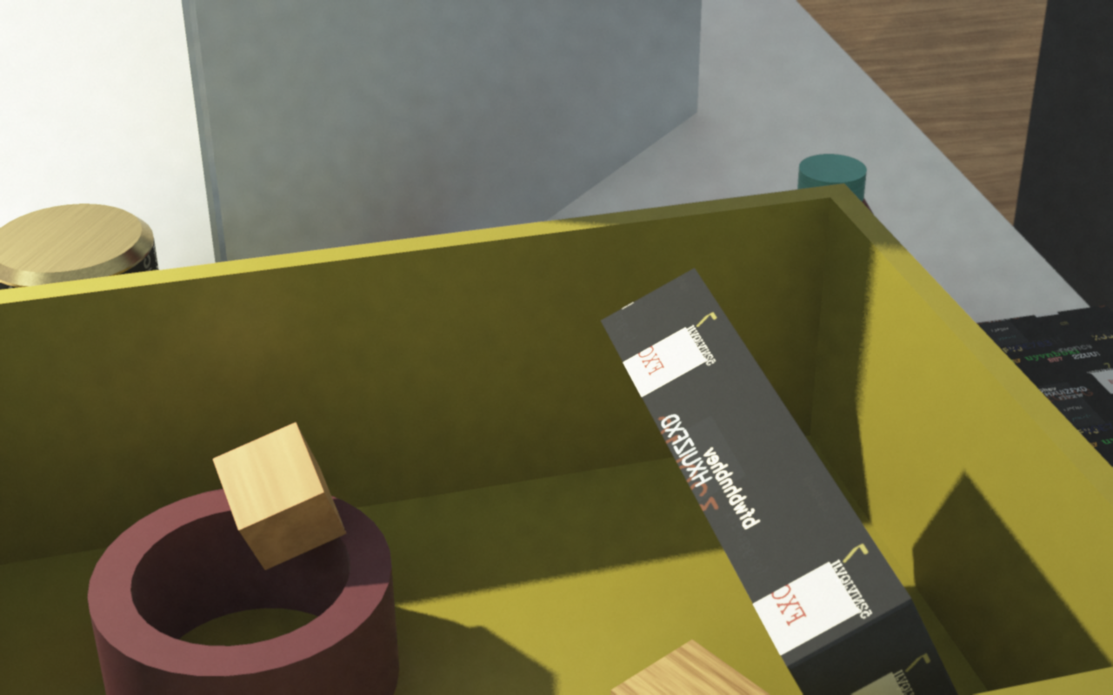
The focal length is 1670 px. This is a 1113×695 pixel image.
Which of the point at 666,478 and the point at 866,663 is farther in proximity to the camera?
the point at 666,478

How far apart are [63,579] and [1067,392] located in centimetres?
41.7

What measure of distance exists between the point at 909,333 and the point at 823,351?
0.089 m

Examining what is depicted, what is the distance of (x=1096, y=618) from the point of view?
1.698ft

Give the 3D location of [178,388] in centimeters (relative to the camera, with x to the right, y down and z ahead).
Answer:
(-14.6, 1.6, 64.5)

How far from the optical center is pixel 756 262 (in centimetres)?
68.5

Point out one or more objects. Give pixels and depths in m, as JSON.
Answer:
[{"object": "box", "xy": [773, 502], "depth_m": 0.485}]

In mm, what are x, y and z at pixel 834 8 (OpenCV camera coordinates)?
(604, -738, 3629)

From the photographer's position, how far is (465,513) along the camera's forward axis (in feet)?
2.268

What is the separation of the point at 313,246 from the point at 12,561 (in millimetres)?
189

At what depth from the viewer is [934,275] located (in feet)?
2.848

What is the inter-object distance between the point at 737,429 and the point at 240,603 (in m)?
0.228

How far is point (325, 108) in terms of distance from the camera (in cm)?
73.0

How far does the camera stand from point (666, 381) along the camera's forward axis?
544 millimetres

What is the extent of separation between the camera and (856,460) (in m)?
0.689

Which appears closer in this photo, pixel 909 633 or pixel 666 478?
pixel 909 633

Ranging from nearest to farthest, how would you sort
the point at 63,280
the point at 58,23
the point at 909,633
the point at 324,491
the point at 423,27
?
the point at 909,633 < the point at 324,491 < the point at 63,280 < the point at 58,23 < the point at 423,27

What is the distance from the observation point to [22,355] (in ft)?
2.038
